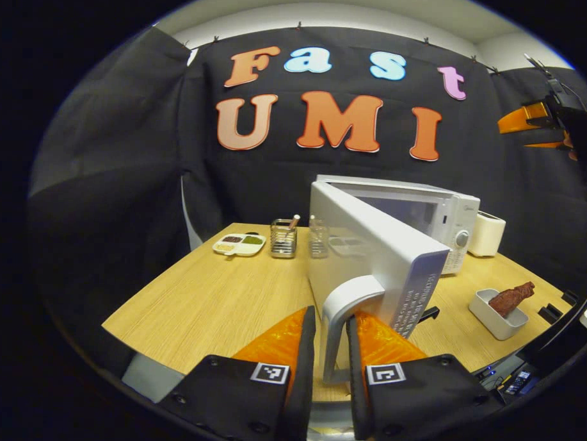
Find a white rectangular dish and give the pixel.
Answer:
(496, 316)

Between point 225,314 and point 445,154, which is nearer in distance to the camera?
point 225,314

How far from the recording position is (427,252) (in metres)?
0.10

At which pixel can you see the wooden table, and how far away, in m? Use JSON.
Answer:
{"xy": [208, 300], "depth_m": 0.384}

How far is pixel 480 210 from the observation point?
30.32 inches

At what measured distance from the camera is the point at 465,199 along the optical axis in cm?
35.9

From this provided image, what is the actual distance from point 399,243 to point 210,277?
0.48 meters

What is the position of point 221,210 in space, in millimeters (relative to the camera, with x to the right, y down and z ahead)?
(-413, -64, 1125)

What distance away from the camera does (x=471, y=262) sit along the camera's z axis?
0.49 m

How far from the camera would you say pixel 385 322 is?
118 millimetres

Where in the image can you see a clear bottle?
(318, 236)

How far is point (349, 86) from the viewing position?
0.72 metres

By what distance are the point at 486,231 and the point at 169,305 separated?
0.96 m

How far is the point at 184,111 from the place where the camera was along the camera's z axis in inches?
34.12

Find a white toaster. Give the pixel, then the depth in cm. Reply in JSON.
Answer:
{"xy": [486, 233], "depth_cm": 47.7}

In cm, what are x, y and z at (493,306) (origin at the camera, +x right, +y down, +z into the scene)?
(38.9, 20.1, 22.4)

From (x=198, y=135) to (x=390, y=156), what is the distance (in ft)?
3.23

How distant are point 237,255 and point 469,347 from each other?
25.22 inches

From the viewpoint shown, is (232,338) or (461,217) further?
(461,217)

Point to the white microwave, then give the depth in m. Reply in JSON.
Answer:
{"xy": [432, 208], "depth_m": 0.432}

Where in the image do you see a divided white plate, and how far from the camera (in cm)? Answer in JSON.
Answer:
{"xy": [239, 244], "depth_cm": 65.0}

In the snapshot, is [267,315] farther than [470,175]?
No

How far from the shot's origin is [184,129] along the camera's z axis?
0.90 metres
